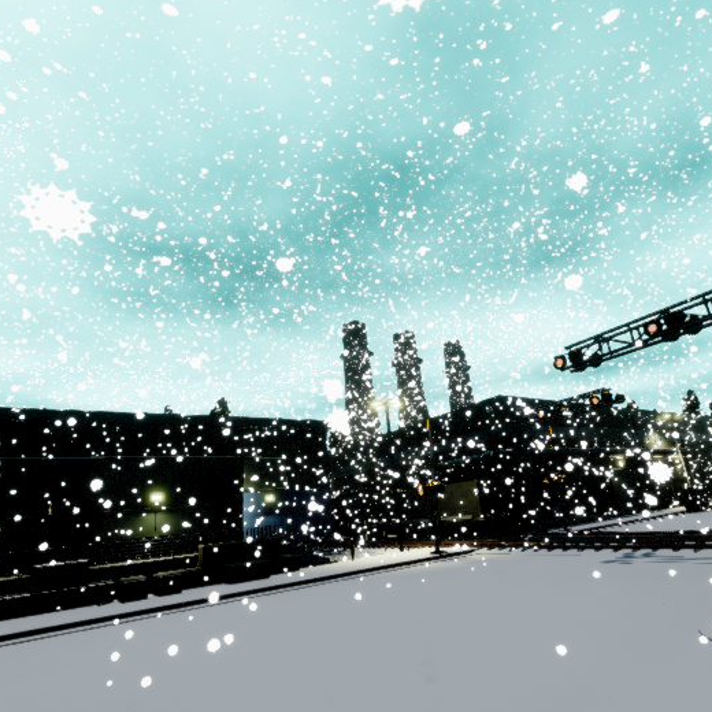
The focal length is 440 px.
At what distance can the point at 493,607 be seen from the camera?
456 inches

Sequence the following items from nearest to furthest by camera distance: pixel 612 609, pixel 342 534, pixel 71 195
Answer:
pixel 71 195
pixel 612 609
pixel 342 534

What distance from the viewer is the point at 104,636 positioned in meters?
13.5

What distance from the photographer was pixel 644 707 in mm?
5376

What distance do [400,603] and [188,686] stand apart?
716 centimetres

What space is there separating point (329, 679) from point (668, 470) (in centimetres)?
761

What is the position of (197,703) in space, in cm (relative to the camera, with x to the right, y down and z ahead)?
(-264, 588, 734)

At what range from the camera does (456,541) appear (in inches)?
1162

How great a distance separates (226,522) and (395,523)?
1864 centimetres

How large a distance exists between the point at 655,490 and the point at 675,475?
660cm

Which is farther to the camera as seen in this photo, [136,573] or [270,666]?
[136,573]

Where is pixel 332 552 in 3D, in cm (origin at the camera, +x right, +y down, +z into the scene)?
(-180, 1587, 3464)

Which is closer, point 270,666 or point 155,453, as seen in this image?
point 270,666

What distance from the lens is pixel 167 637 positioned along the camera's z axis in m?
12.4

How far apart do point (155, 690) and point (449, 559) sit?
18.0 metres

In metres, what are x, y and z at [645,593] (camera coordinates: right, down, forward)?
(7.82, 6.45, 11.20)

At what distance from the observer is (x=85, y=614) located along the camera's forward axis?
16.4 m

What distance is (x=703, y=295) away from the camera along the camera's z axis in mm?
15568

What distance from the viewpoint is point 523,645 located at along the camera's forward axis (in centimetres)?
827

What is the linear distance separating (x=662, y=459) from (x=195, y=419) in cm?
4982

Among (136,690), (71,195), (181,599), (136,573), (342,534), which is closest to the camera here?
(71,195)

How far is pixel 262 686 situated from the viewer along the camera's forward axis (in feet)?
25.4

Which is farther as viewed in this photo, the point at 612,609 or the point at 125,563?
the point at 125,563
